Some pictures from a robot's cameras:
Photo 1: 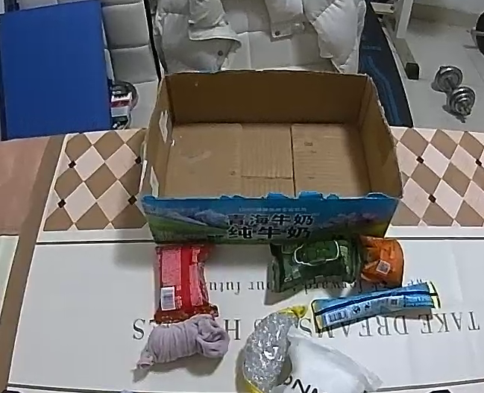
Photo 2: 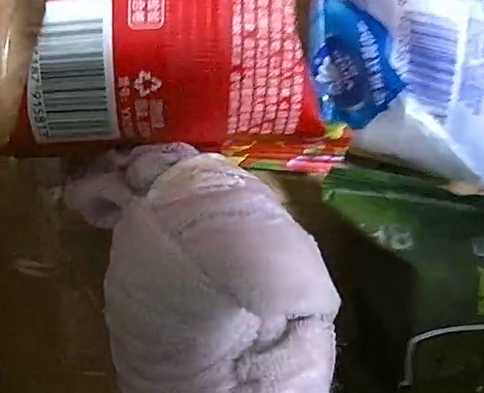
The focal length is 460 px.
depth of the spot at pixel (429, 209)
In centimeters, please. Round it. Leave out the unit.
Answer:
13
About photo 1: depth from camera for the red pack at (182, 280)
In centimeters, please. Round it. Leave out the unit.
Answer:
56
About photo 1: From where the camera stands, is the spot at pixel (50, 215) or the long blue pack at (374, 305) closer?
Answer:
long blue pack at (374, 305)
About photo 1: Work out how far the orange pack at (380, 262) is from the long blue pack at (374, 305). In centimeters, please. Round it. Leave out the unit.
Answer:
6
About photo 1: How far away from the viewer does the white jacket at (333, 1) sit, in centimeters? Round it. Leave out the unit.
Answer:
114
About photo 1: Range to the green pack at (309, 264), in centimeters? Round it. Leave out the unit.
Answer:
57
